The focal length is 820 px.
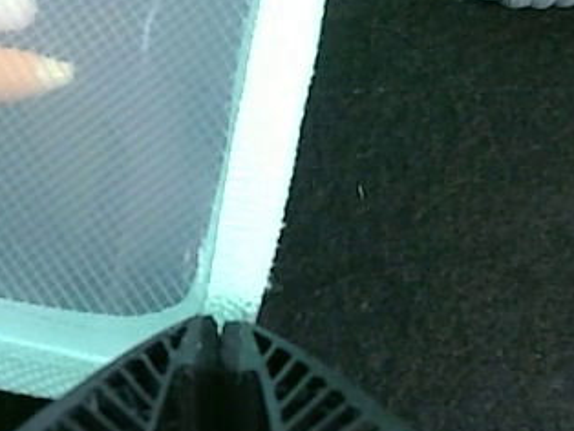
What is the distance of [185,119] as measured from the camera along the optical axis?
16.5cm

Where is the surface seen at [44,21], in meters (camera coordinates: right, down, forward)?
(-0.049, -0.039, 0.166)

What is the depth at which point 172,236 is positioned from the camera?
16.2cm

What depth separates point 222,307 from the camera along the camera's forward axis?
0.140 metres

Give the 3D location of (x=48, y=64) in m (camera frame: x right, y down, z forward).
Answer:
(-0.048, -0.030, 0.166)

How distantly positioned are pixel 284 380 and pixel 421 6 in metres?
0.111

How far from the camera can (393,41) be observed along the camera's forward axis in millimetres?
193

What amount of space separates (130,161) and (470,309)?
81mm

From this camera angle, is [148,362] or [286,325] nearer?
[148,362]

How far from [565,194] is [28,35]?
0.399 ft

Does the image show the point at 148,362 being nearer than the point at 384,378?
Yes

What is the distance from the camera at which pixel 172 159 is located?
16.4 cm

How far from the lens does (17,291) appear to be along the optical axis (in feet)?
0.528

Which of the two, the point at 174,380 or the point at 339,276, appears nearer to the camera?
the point at 174,380

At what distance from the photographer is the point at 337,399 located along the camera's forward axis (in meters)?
0.111

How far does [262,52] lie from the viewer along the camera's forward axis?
0.474 feet

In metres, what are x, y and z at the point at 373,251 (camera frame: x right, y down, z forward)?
(0.020, 0.008, 0.185)

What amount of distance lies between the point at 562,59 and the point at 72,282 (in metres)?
0.121

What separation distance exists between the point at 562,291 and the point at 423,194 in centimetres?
3.7

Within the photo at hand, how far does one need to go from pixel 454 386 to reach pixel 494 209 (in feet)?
0.134

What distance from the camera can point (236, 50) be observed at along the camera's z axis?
6.54 inches
